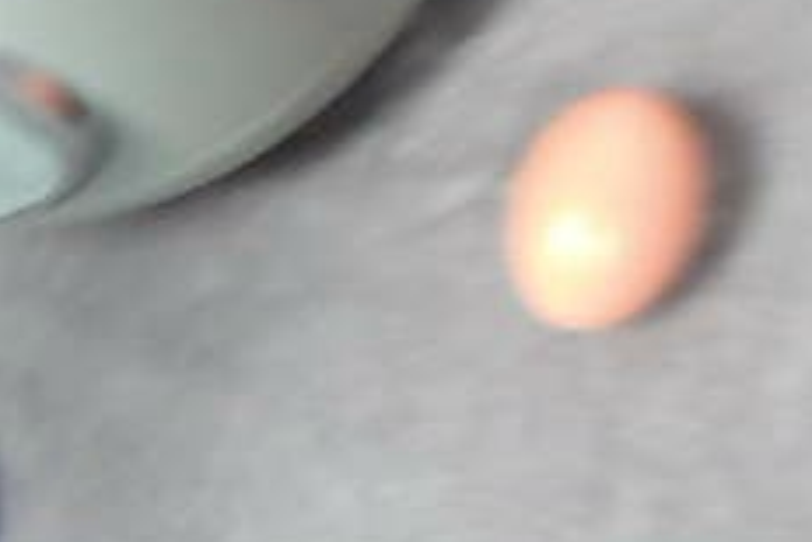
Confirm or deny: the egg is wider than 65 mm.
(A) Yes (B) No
(B) No
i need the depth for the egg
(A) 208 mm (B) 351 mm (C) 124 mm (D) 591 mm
(B) 351 mm
